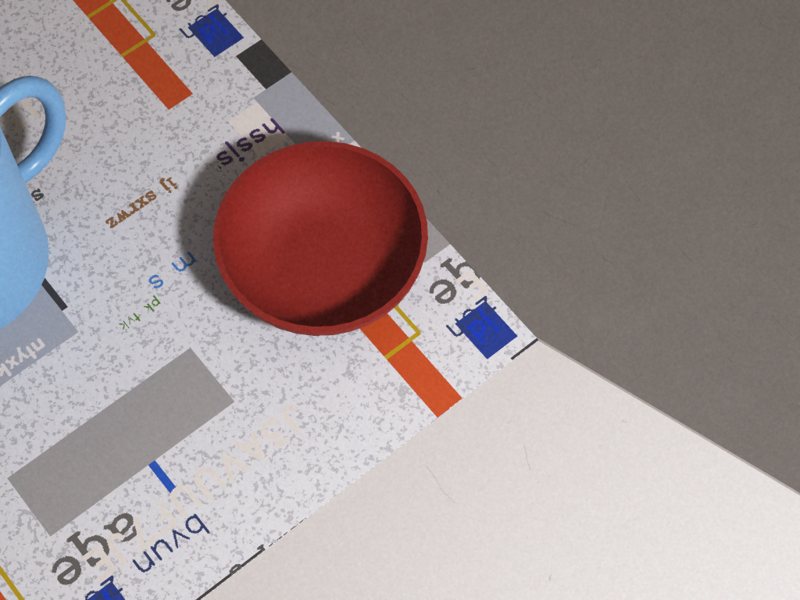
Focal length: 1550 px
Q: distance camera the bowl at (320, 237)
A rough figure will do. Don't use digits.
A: Seventy-seven centimetres
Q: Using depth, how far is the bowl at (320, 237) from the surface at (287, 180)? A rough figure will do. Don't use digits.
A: Three centimetres
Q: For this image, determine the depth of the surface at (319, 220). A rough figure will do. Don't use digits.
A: Seventy-seven centimetres
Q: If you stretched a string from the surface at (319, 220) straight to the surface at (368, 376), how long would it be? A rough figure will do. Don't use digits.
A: Nine centimetres
